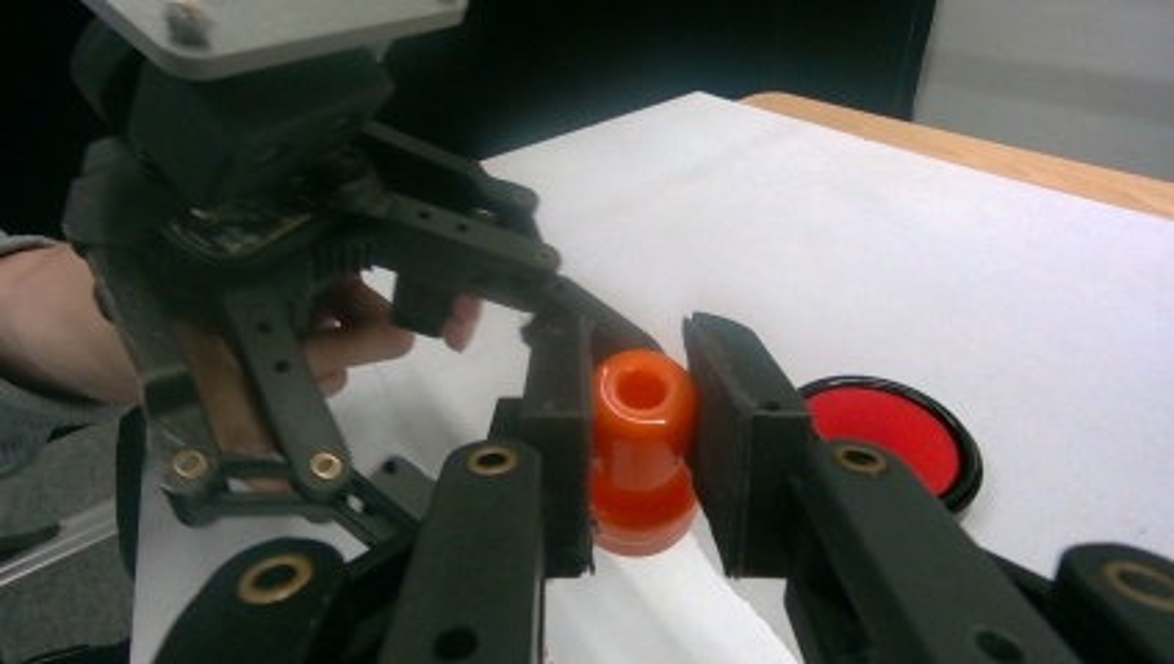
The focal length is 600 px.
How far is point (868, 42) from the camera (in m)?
1.295
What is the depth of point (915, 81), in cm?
151.5
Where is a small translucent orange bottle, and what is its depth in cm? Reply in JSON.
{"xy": [646, 394], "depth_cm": 9.2}
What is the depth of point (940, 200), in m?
0.366
